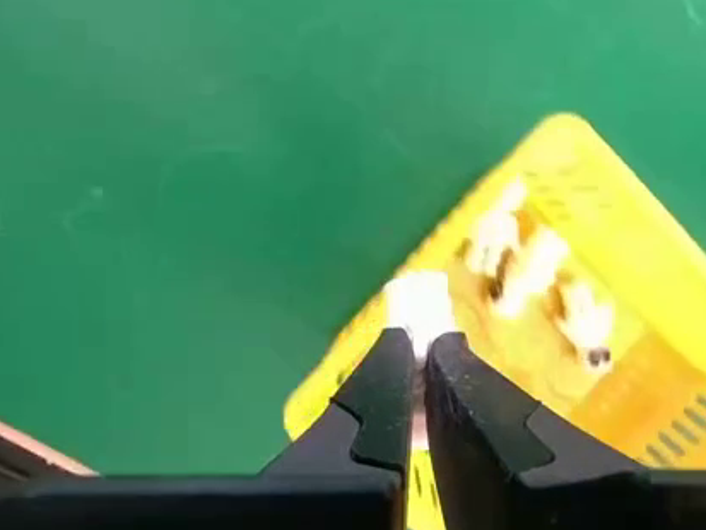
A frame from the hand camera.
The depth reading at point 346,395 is 8 centimeters.
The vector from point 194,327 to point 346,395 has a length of 13 centimeters.
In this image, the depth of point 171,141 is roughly 18 centimeters.
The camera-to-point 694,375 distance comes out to 21 centimeters.
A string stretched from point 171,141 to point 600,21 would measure 15 centimeters.
